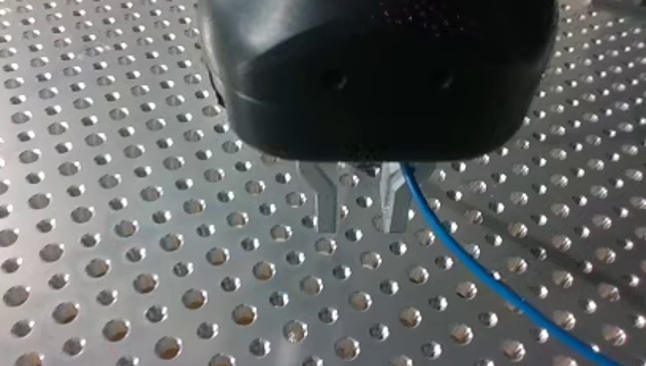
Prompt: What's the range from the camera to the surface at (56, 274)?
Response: 18.4 cm

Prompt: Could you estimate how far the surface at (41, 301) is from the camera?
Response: 17.6 cm

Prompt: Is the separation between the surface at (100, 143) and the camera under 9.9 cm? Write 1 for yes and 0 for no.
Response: 0

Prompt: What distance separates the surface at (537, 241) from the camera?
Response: 21.8 cm

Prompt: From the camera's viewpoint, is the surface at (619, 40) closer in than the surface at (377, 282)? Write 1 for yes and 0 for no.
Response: 0

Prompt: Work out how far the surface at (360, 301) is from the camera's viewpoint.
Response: 19.0 cm

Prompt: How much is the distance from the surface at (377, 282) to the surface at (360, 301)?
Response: 1.2 cm

